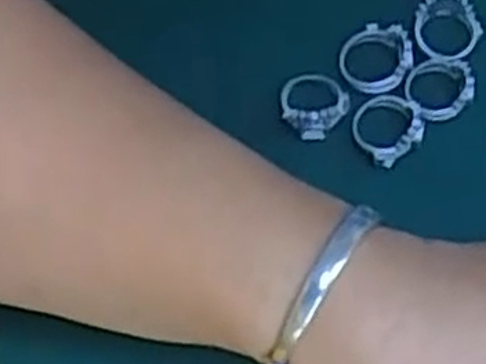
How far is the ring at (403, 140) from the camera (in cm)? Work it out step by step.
Endpoints: (361, 150), (415, 103)
True size ≈ 2.3 cm
Size in pixels = sqrt((415 - 361)^2 + (150 - 103)^2) = 72 px
Focal length ≈ 970 px
Distance from the camera = focal length * true size / size in pixels = 970 * 2.3 / 72 = 31.0 cm
